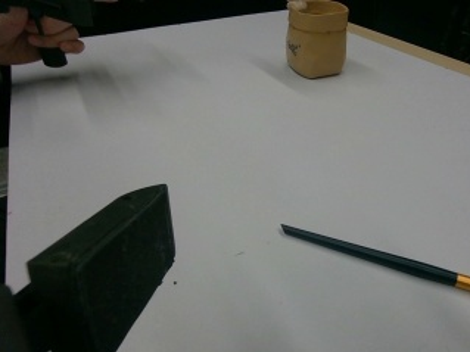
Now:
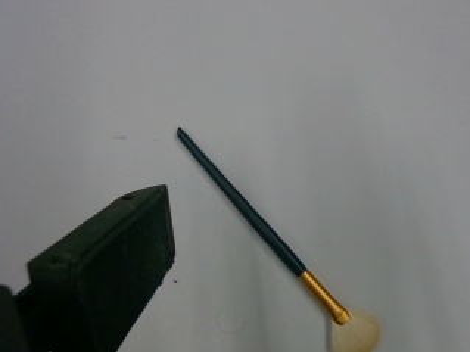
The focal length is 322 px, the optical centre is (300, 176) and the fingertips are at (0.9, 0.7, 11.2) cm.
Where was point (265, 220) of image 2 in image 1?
[393, 253]
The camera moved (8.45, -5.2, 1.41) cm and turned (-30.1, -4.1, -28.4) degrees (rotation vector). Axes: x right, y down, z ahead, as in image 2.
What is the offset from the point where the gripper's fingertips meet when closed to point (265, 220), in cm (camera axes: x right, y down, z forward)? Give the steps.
Match in image 1: (393, 253)
Lens distortion: small
With the camera's turn undone = (393, 253) rotated by (30.1, 4.1, 28.4) degrees = (409, 128)
Disparity in x = 409 - 265 = 144 px
Pixels from centre = 409 - 300 = 109 px
Depth = (focal length · move right - pixels from centre · move ahead) / disparity = (322 · 8.45 - 109 · 1.41) / 144 = (2720.9 - 153.69) / 144 = 2567.21 / 144 = 17.8 cm
Right of the camera = (x - centre x) · depth / focal length = (265 - 300) · 17.8 / 322 = -1.9 cm
Down from the camera = (y - centre y) · depth / focal length = (220 - 176) · 17.8 / 322 = 2.4 cm
From the fingertips = (right, down, depth) - fingertips = (-1.9, 2.4, 17.8) - (0.9, 0.7, 11.2) = (-2.8, 1.7, 6.6) cm
Would the fingertips close on that exact spot? no
